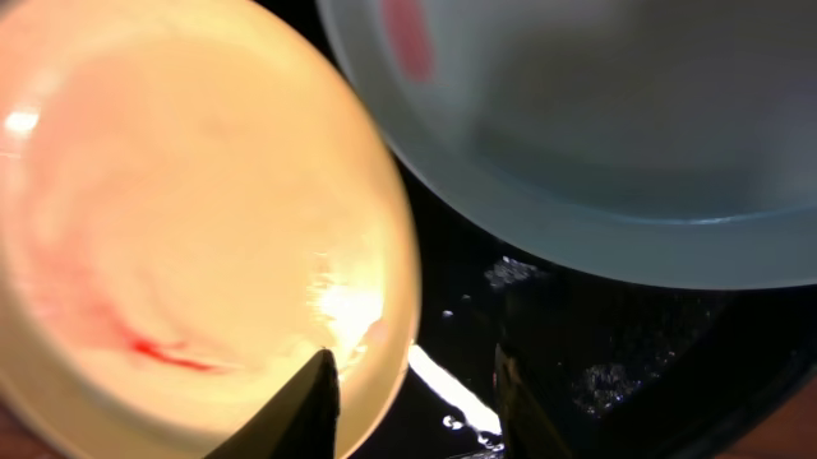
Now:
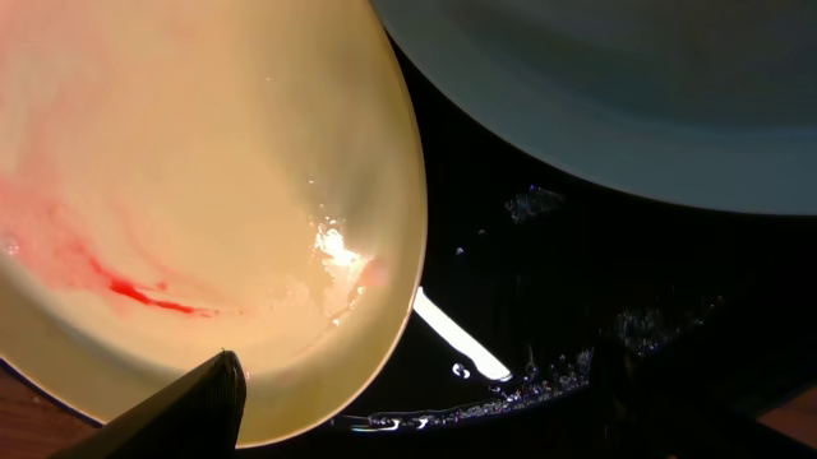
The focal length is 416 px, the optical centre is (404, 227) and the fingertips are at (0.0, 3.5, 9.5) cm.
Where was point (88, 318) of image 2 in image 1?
[108, 377]
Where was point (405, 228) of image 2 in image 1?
[402, 294]
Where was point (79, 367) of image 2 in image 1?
[98, 423]
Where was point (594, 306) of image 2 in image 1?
[566, 362]
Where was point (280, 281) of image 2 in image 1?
[288, 341]
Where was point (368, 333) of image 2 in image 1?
[369, 387]
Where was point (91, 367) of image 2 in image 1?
[108, 423]
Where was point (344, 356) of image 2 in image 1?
[347, 410]
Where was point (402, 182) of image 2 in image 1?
[399, 256]
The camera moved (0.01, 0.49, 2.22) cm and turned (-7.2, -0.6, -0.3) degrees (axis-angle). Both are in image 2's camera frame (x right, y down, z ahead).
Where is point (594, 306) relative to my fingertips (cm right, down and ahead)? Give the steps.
Same point in image 1: (566, 362)
Lens distortion: small
Without the rotation = (566, 362) rotated by (7.2, 0.6, 0.3) degrees = (565, 307)
Shift in x = 565 - 594 = -29 px
Pixels from centre = 565 - 404 = 161 px
Depth = (focal length · move right - pixels from centre · move ahead) / shift = (416 · 0.01 - 161 · 2.22) / (-29) = (4.16 - 357.42) / (-29) = -353.26 / (-29) = 12.2 cm
Right of the camera = (x - centre x) · depth / focal length = (594 - 404) · 12.2 / 416 = 5.6 cm
Down from the camera = (y - centre y) · depth / focal length = (306 - 227) · 12.2 / 416 = 2.3 cm
Offset = (right, down, depth) - fingertips = (5.6, 2.3, 12.2) - (0.0, 3.5, 9.5) = (5.6, -1.2, 2.7) cm
Would closing now pinch that exact spot? no
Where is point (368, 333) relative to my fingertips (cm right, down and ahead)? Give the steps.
Same point in image 1: (369, 387)
Lens distortion: small
Without the rotation = (369, 387) rotated by (7.2, 0.6, 0.3) degrees = (374, 329)
Shift in x = 374 - 368 = 6 px, too small to triangulate
Depth ≈ 13.1 cm
Right of the camera = (x - centre x) · depth / focal length = (368 - 404) · 13.1 / 416 = -1.1 cm
Down from the camera = (y - centre y) · depth / focal length = (333 - 227) · 13.1 / 416 = 3.3 cm
Offset = (right, down, depth) - fingertips = (-1.1, 3.3, 13.1) - (0.0, 3.5, 9.5) = (-1.1, -0.2, 3.6) cm
Would closing now pinch that exact spot? no
